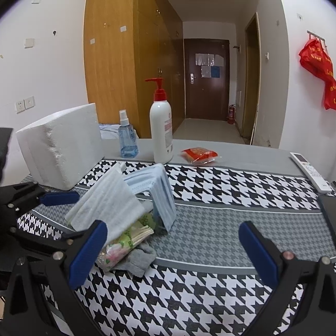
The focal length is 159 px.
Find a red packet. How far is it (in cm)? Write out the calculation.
Pixel: (199, 154)
Endpoints: (183, 158), (217, 152)
Span in pixels = √((217 - 183)² + (158 - 152)²) = 35 px
True span ≈ 8.6 cm
Depth = focal length · true span / span in pixels = 159 · 8.6 / 35 = 39.1 cm
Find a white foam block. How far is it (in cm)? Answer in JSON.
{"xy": [61, 147], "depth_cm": 26.2}
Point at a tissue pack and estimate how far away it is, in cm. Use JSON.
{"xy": [123, 243], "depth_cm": 15.8}
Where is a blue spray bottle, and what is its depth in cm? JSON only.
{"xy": [127, 139], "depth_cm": 39.5}
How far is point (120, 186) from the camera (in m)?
0.165
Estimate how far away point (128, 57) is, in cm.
107.0
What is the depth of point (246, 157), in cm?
39.0
